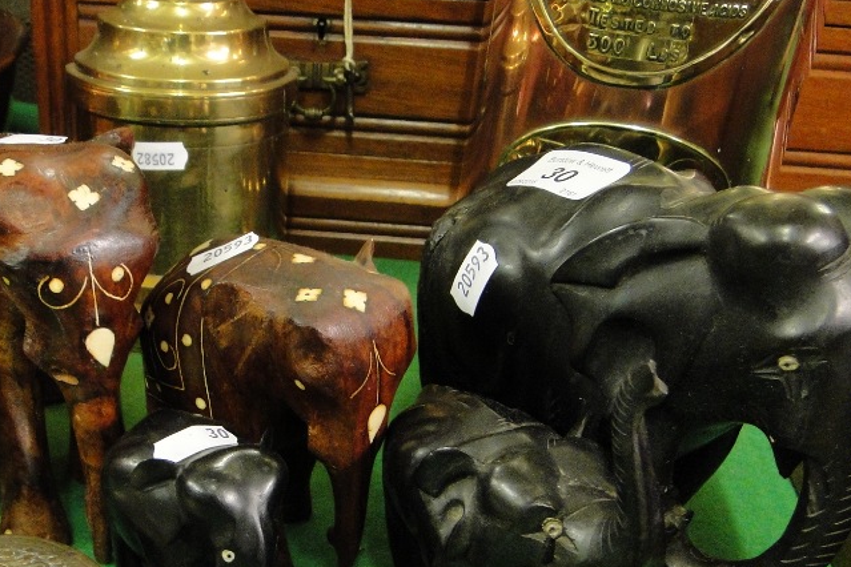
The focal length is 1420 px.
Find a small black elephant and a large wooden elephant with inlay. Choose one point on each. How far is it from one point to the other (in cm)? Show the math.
Small black elephant: at (514, 529), depth ≈ 52.7 cm
Large wooden elephant with inlay: at (39, 298), depth ≈ 56.7 cm
Difference in the image plane ≈ 20.3 cm
Depth difference = 56.7 - 52.7 = 4.0 cm
Straight-line distance = √(difference in the image plane² + depth difference²) = √(20.3² + 4.0²) = 20.7 cm
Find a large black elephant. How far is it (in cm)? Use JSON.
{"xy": [702, 329], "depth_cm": 52.0}
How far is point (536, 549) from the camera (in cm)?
52.8
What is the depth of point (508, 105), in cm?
78.6
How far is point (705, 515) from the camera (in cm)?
71.3
